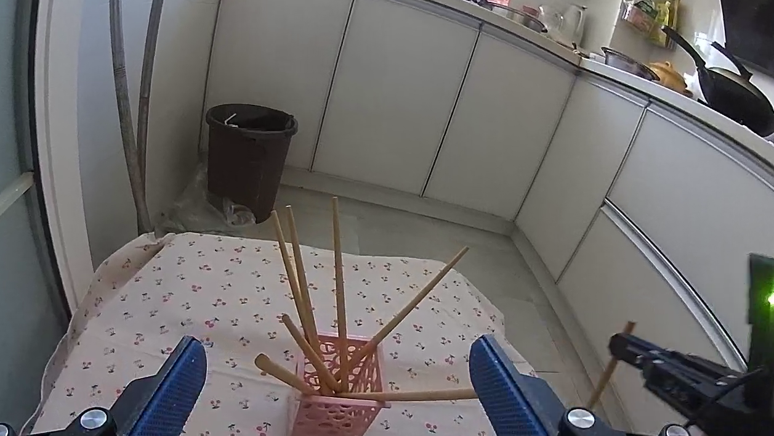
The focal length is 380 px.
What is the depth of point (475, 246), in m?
1.339
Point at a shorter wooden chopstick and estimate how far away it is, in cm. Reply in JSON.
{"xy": [327, 383], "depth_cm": 32.2}
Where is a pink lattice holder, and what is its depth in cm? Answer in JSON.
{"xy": [324, 422], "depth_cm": 30.6}
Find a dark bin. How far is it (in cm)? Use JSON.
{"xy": [249, 138], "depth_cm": 92.5}
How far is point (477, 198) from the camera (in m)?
1.358
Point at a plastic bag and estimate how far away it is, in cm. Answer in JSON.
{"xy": [197, 210], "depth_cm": 99.9}
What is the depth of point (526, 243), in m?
1.326
